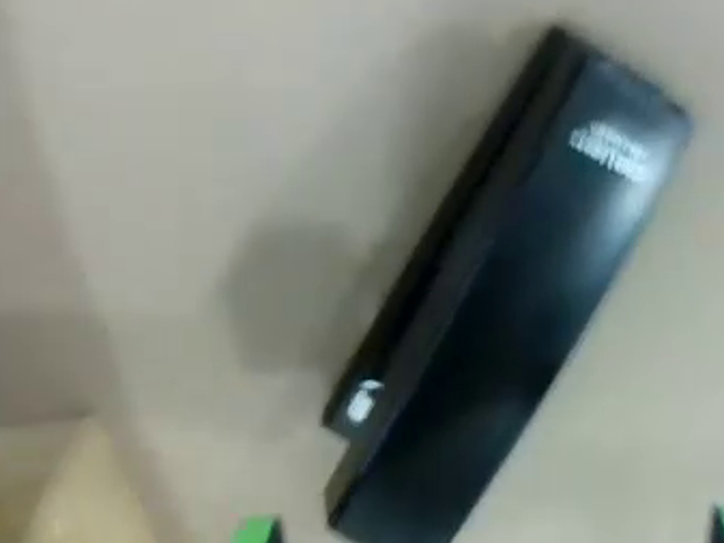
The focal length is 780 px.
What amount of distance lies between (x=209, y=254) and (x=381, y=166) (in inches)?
1.90

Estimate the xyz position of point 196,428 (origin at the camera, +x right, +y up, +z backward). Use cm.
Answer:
(-4.8, -4.4, -21.5)

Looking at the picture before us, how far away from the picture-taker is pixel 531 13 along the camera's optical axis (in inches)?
6.37

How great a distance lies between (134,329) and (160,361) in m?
0.011

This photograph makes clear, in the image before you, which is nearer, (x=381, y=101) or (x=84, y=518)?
(x=381, y=101)

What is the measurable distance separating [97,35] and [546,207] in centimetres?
10.9

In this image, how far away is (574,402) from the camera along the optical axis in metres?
0.204

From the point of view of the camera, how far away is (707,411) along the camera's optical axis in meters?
0.204

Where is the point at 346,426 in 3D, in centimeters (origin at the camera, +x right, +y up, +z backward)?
(-0.5, -4.1, -20.7)

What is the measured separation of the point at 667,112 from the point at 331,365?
108mm

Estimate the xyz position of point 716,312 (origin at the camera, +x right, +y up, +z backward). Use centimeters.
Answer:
(9.3, -1.0, -19.0)

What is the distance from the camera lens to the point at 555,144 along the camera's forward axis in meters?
0.139

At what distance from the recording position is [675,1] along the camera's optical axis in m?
0.157

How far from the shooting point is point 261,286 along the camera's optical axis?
0.639 ft

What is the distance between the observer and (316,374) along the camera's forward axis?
0.205 m

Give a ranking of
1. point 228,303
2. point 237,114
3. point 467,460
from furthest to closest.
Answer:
1. point 228,303
2. point 237,114
3. point 467,460

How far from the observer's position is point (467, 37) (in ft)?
0.542

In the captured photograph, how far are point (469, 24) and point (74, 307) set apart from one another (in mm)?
124

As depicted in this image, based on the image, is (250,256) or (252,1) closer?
(252,1)

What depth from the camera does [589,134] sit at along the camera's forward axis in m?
0.138

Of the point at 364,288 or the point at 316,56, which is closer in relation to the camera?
the point at 316,56

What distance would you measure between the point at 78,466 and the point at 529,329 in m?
0.131

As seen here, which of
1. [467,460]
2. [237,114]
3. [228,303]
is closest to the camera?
[467,460]
